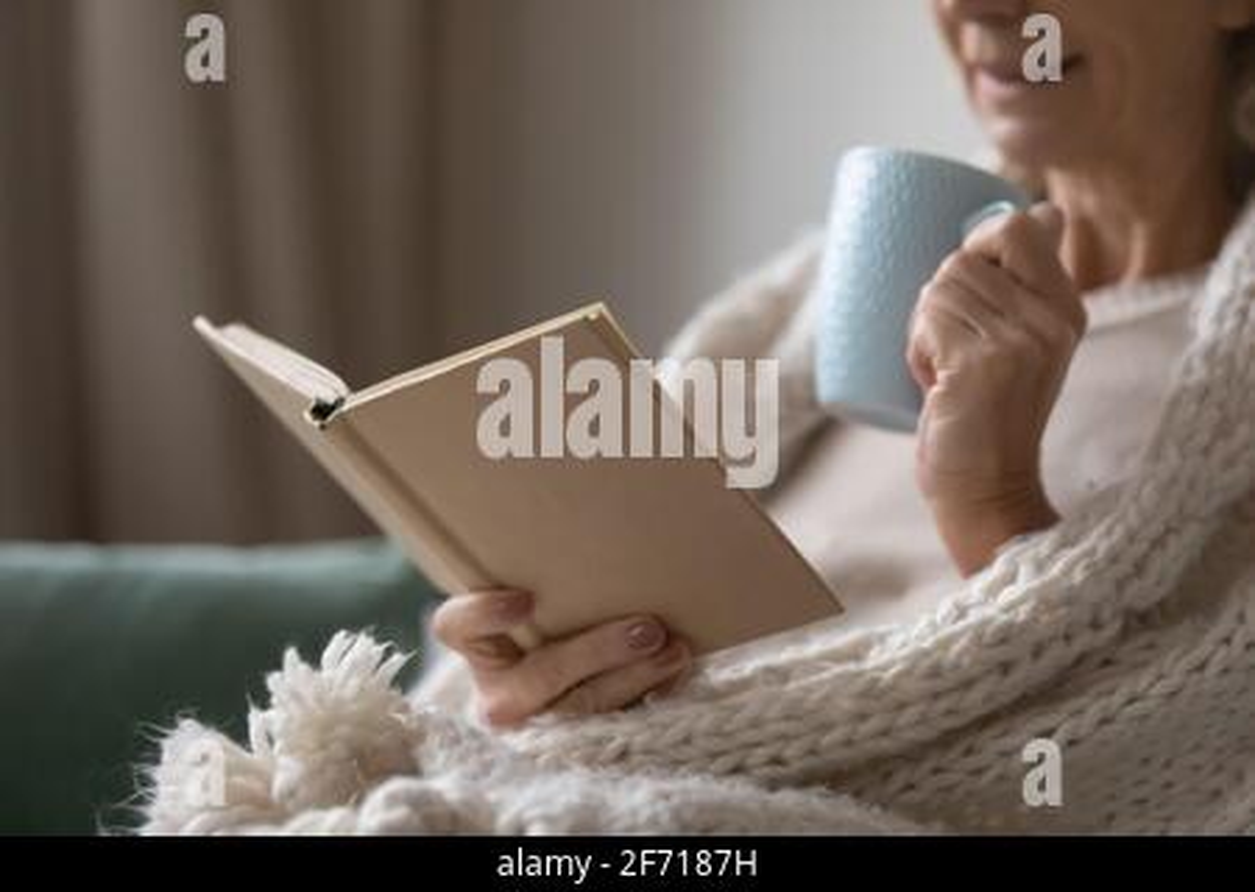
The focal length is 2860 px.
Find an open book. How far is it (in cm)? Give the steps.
Pixel: (542, 500)
Edge pixels: (196, 327), (838, 611)
Size in the image = √((838 − 196)² + (611 − 327)²) = 702 px
Actual size ≈ 22.1 cm
Depth = focal length × actual size / size in the image = 2860 × 22.1 / 702 = 90.0 cm
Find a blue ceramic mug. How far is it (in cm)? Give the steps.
Pixel: (891, 271)
Edge pixels: (843, 416), (927, 157)
Size in the image = √((927 − 843)² + (416 − 157)²) = 272 px
Actual size ≈ 9.7 cm
Depth = focal length × actual size / size in the image = 2860 × 9.7 / 272 = 102.0 cm
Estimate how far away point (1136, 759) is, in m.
0.946
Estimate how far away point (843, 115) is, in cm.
148.4
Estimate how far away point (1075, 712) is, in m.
0.939
